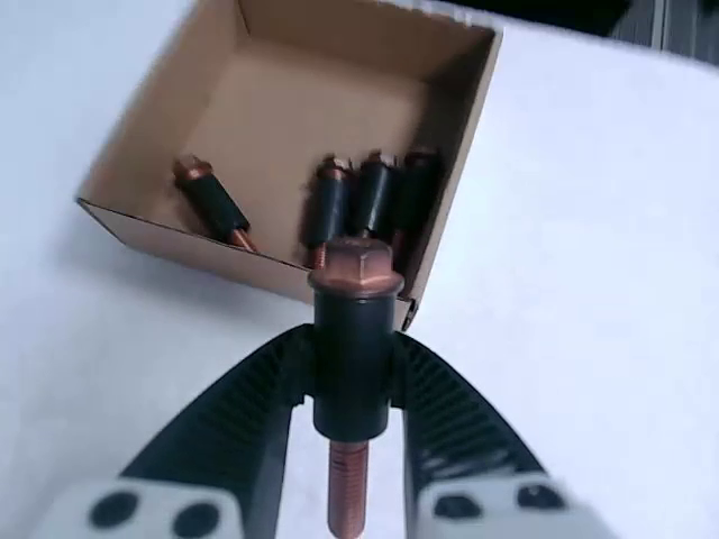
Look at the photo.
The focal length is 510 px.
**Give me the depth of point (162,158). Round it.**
27 centimetres

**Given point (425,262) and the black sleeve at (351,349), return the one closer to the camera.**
The black sleeve at (351,349)

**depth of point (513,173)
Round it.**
29 centimetres

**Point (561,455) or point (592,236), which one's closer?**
Point (561,455)

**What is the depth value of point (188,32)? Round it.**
26 centimetres

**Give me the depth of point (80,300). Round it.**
26 centimetres

